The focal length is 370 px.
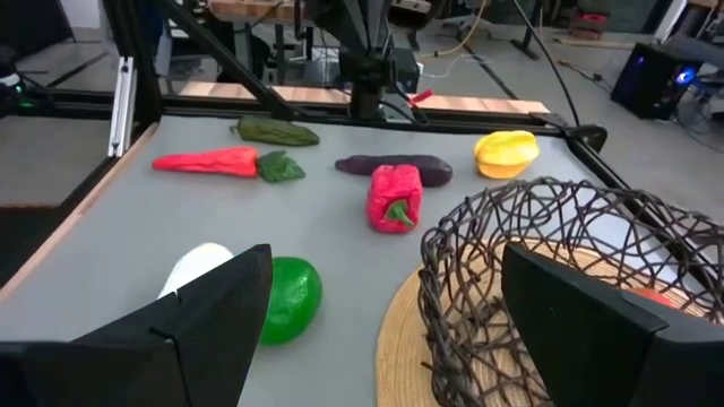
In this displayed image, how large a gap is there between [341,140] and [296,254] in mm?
254

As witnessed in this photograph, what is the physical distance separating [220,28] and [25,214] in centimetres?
134.2

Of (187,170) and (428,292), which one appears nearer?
(428,292)

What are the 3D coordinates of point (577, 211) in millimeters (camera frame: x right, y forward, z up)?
(217, 362, -12)

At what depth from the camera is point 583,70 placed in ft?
11.723

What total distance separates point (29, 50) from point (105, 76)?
2.403ft

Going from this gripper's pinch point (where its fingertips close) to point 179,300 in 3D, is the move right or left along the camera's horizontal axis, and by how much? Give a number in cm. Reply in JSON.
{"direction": "left", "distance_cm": 4.5}

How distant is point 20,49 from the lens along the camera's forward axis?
9.069ft

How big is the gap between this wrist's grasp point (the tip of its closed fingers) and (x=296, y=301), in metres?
0.204

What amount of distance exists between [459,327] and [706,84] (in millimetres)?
3742

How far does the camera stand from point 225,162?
0.481 m

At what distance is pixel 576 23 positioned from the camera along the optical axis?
424.8 cm

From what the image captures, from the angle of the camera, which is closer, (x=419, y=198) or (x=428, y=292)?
(x=428, y=292)

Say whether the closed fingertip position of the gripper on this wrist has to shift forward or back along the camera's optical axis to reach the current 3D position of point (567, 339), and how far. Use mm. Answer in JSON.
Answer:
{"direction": "back", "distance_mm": 32}

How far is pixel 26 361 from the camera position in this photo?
0.035 meters

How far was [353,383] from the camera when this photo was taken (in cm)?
29.1

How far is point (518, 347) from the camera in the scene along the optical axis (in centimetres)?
32.3

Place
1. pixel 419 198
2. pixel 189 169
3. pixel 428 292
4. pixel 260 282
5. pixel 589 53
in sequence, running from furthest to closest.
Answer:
1. pixel 589 53
2. pixel 189 169
3. pixel 419 198
4. pixel 428 292
5. pixel 260 282

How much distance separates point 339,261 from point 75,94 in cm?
57.0

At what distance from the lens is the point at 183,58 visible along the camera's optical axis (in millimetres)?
1713

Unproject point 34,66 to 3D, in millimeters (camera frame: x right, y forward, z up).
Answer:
(-2483, 2784, 1024)

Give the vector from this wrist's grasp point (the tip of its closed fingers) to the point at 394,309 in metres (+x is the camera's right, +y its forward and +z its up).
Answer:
(0.023, 0.239, -0.085)

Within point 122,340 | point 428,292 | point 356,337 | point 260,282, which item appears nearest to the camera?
point 122,340

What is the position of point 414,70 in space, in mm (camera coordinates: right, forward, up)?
(305, 2017, 712)

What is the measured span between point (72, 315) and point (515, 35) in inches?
189.59

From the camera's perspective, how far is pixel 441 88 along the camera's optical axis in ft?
9.828

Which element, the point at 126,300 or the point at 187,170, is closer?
the point at 126,300
